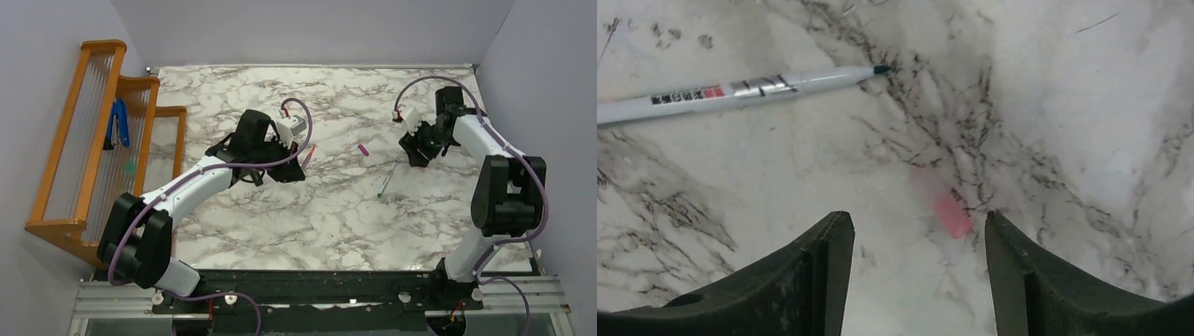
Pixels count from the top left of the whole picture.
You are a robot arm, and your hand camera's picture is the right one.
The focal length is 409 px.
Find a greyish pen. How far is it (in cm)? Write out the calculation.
Location: (732, 95)
Edge pixels: (742, 82), (745, 106)
Size in pixels = √((745 − 742)² + (106 − 82)²) = 24 px
Physical size ≈ 1.0 cm
Depth = focal length × physical size / size in pixels = 409 × 1.0 / 24 = 17.0 cm
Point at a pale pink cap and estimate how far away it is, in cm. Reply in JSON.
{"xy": [947, 207], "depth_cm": 20.4}
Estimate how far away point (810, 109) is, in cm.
18.0
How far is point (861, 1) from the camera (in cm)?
16.3
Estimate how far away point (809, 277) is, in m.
0.098
